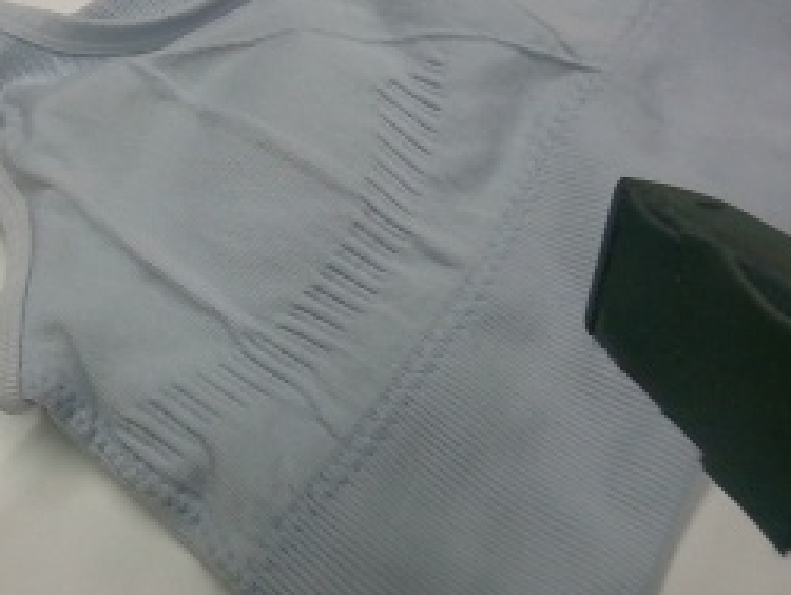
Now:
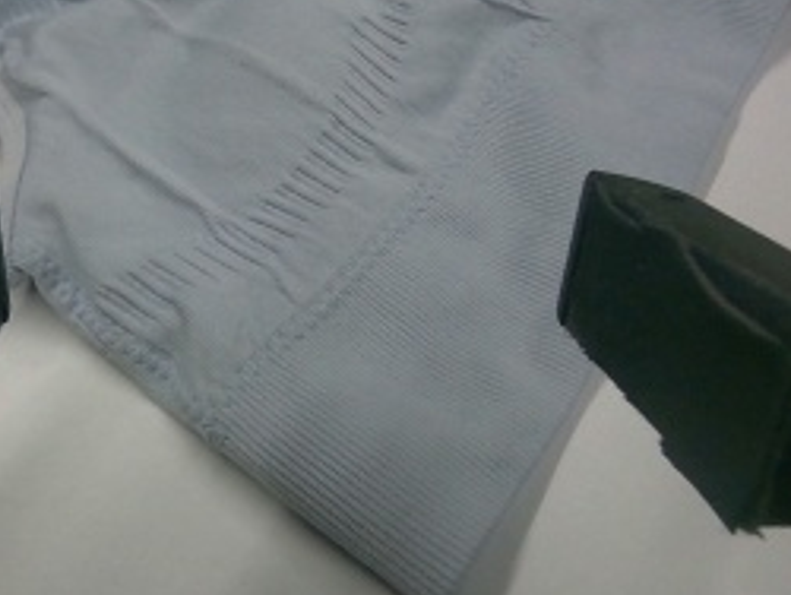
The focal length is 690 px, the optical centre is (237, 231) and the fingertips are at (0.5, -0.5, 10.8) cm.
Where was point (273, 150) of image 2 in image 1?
[300, 244]
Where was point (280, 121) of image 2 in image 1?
[305, 211]
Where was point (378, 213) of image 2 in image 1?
[421, 318]
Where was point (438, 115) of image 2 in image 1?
[481, 193]
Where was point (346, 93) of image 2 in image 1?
[377, 173]
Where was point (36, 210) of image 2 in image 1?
[45, 329]
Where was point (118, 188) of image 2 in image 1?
[133, 294]
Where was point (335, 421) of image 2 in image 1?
[387, 591]
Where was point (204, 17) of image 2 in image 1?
[215, 85]
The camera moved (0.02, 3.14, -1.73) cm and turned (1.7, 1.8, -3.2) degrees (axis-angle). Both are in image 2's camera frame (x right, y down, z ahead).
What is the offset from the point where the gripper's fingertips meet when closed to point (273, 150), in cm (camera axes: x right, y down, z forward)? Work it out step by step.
Match in image 1: (300, 244)
Lens distortion: small
With the camera's turn undone = (300, 244) rotated by (-1.7, -1.8, 3.2) degrees = (277, 267)
Parallax in y = 267 − 150 = 117 px
Pixels from centre = 267 − 231 = 36 px
Depth = (focal length × move down − pixels from centre × move ahead) ÷ parallax = (690 × 3.14 − 36 × (-1.73)) ÷ 117 = (2166.6 − (-62.28)) ÷ 117 = 2228.88 ÷ 117 = 19.1 cm
Right of the camera = (x − centre x) × depth ÷ focal length = (273 − 237) × 19.1 ÷ 690 = 1.0 cm
Down from the camera = (y − centre y) × depth ÷ focal length = (150 − 231) × 19.1 ÷ 690 = -2.2 cm
From the fingertips = (right, down, depth) − fingertips = (1.0, -2.2, 19.1) − (0.5, -0.5, 10.8) = (0.5, -1.7, 8.3) cm
Between the fingers? no
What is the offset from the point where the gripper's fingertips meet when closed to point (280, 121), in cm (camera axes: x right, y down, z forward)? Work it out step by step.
Match in image 1: (305, 211)
Lens distortion: small
With the camera's turn undone = (305, 211) rotated by (-1.7, -1.8, 3.2) degrees = (284, 235)
Parallax in y = 235 − 121 = 114 px
Pixels from centre = 235 − 231 = 4 px
Depth = (focal length × move down − pixels from centre × move ahead) ÷ parallax = (690 × 3.14 − 4 × (-1.73)) ÷ 114 = (2166.6 − (-6.92)) ÷ 114 = 2173.52 ÷ 114 = 19.1 cm
Right of the camera = (x − centre x) × depth ÷ focal length = (280 − 237) × 19.1 ÷ 690 = 1.2 cm
Down from the camera = (y − centre y) × depth ÷ focal length = (121 − 231) × 19.1 ÷ 690 = -3.0 cm
From the fingertips = (right, down, depth) − fingertips = (1.2, -3.0, 19.1) − (0.5, -0.5, 10.8) = (0.7, -2.5, 8.3) cm
Between the fingers? no
